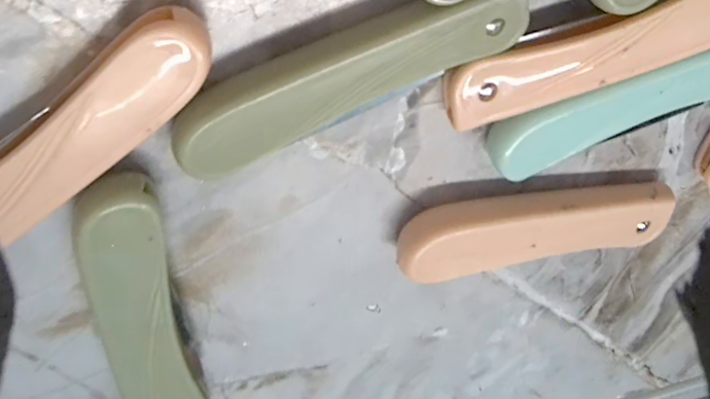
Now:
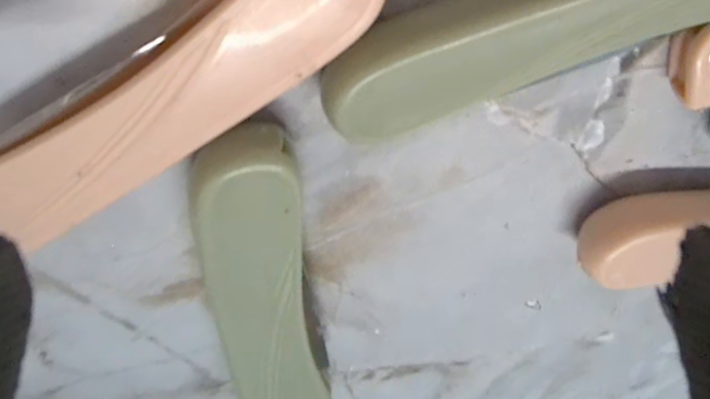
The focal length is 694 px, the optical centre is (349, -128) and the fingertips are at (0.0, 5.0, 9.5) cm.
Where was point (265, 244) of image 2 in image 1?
[135, 269]
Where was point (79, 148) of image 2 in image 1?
out of view
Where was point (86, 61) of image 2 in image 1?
out of view
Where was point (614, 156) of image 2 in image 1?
[417, 176]
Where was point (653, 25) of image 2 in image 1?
[416, 70]
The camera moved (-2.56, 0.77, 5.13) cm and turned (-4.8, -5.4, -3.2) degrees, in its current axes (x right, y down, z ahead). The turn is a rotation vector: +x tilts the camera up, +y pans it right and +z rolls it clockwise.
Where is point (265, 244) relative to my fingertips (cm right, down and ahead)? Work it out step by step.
In image 1: (135, 269)
Lens distortion: small
With the camera's turn undone = (135, 269) rotated by (4.8, 5.4, 3.2) degrees = (193, 177)
Parallax in x = 193 − 265 = -72 px
Pixels from centre = 193 − 349 = -156 px
Depth = (focal length × move right − pixels from centre × move ahead) / parallax = (694 × (-2.56) − (-156) × 5.13) / (-72) = (-1776.64 − (-800.28)) / (-72) = -976.36 / (-72) = 13.6 cm
Right of the camera ≈ -1.6 cm
Down from the camera ≈ 6.8 cm
From the fingertips = (right, down, depth) − fingertips = (-1.6, 6.8, 13.6) − (0.0, 5.0, 9.5) = (-1.6, 1.8, 4.1) cm
Between the fingers? no
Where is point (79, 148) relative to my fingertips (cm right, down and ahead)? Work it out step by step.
In image 1: out of view, so can't triangulate
Depth by eye ≈ 12.2 cm
Right of the camera ≈ -4.7 cm
Down from the camera ≈ 4.5 cm
From the fingertips = (right, down, depth) − fingertips = (-4.7, 4.5, 12.2) − (0.0, 5.0, 9.5) = (-4.7, -0.5, 2.7) cm
Between the fingers? no
